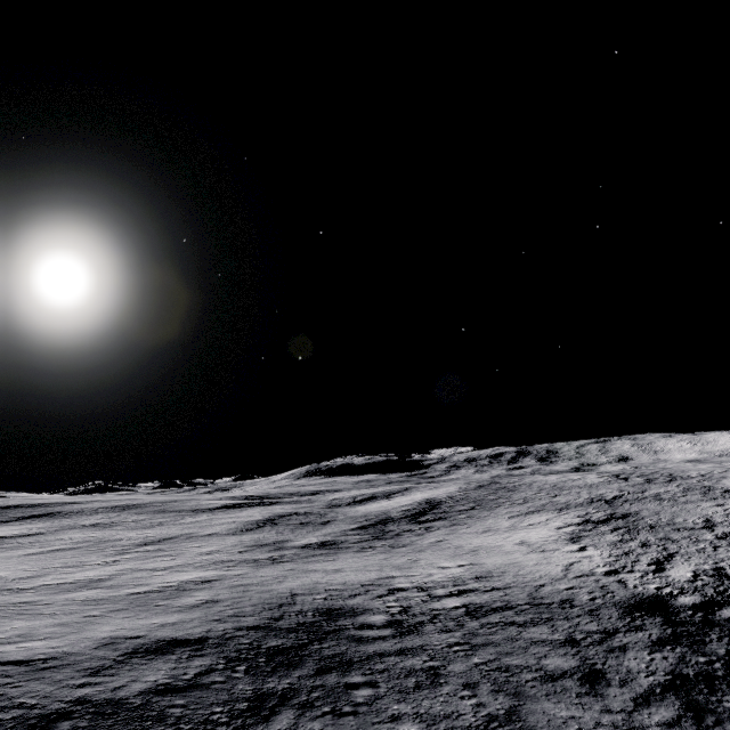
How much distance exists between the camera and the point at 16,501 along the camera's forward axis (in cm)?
7669

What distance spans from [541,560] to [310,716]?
17696 mm

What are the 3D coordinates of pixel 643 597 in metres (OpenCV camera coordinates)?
(11.76, 9.79, 15.39)

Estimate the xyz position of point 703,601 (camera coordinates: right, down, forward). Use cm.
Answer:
(1346, 942, 1452)

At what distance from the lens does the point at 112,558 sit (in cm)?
2609

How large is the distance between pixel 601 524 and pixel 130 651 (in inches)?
1311

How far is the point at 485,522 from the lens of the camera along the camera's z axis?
35.1 m

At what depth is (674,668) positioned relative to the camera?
34.3ft

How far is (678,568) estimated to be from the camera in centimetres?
1827

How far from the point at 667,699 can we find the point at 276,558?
20.8 m

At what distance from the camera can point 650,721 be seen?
8.50 m

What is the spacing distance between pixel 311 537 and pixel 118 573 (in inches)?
600

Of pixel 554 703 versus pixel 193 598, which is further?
pixel 193 598

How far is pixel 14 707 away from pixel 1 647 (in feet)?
14.8

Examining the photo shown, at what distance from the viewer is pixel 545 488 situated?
4975 centimetres

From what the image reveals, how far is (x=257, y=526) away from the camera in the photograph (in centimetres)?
3938

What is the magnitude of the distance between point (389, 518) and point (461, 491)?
62.5 ft

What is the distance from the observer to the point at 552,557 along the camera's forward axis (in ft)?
72.2

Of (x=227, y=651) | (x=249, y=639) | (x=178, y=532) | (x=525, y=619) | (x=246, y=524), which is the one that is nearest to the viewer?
(x=227, y=651)

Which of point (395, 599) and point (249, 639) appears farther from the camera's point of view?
point (395, 599)

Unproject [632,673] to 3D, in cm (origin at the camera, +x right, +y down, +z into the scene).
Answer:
(756, 872, 1032)

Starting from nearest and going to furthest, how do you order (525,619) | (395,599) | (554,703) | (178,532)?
(554,703) → (525,619) → (395,599) → (178,532)

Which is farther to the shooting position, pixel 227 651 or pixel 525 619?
pixel 525 619
